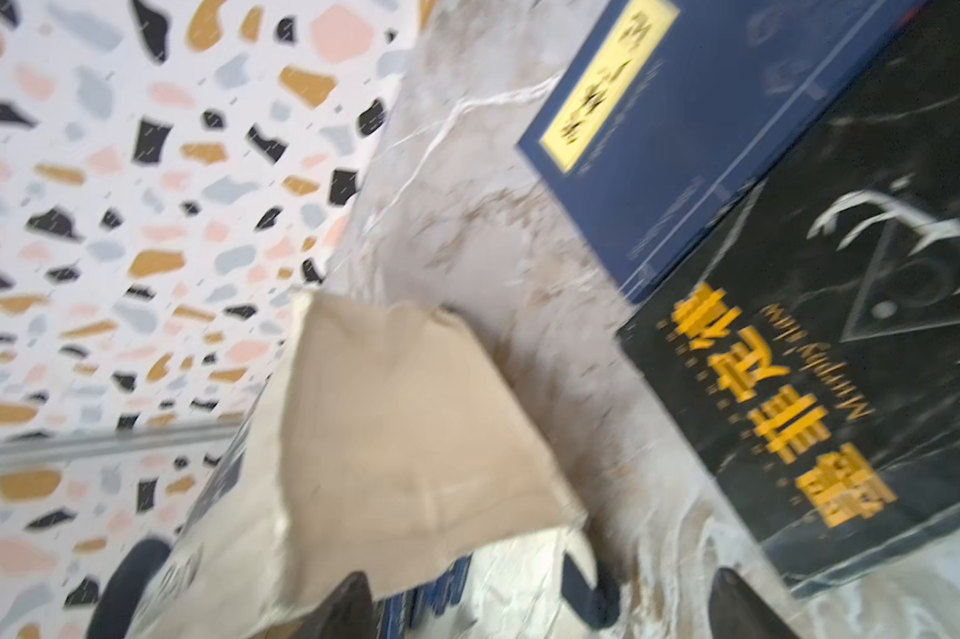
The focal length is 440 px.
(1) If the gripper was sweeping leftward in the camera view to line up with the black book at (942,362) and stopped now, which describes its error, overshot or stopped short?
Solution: overshot
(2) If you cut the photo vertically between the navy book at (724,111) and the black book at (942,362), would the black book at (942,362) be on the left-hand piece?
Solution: no
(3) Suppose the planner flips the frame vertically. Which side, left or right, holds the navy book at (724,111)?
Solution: right
